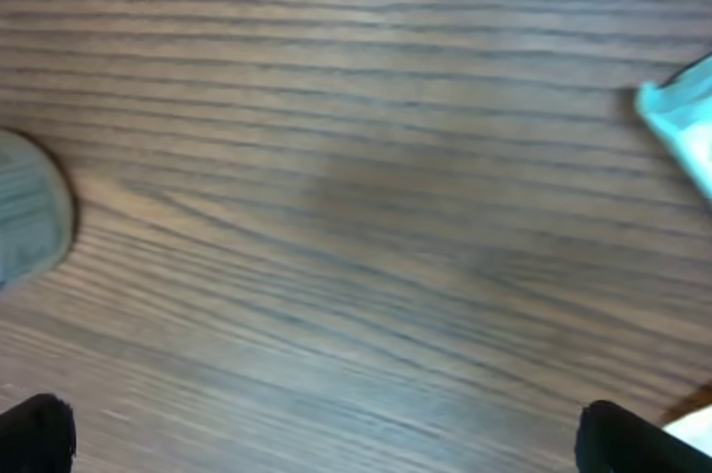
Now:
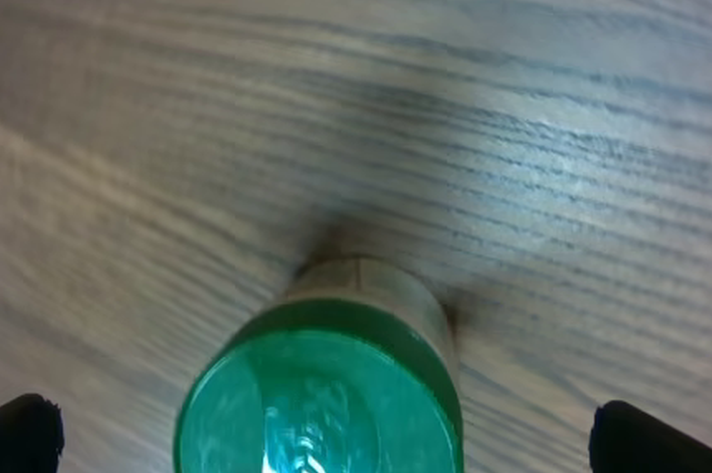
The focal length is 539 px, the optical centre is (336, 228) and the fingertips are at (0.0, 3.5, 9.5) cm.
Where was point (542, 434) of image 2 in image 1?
[164, 247]
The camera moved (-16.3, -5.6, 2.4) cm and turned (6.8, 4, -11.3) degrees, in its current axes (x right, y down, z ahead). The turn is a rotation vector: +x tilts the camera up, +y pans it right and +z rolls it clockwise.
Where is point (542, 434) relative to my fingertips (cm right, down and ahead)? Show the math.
In image 1: (164, 247)
Lens distortion: small
Corrected for the turn = (164, 247) rotated by (-6.8, -4, 11.3) degrees = (113, 273)
Shift in x = 113 − 542 = -429 px
Pixels from centre = 113 − 336 = -223 px
Depth = (focal length × move right − pixels from centre × move ahead) ÷ shift = (539 × (-16.3) − (-223) × 2.4) ÷ (-429) = (-8785.7 − (-535.2)) ÷ (-429) = -8250.5 ÷ (-429) = 19.2 cm
Right of the camera = (x − centre x) × depth ÷ focal length = (542 − 336) × 19.2 ÷ 539 = 7.3 cm
Down from the camera = (y − centre y) × depth ÷ focal length = (434 − 228) × 19.2 ÷ 539 = 7.3 cm
From the fingertips = (right, down, depth) − fingertips = (7.3, 7.3, 19.2) − (0.0, 3.5, 9.5) = (7.3, 3.8, 9.7) cm
Would the fingertips close on that exact spot? no
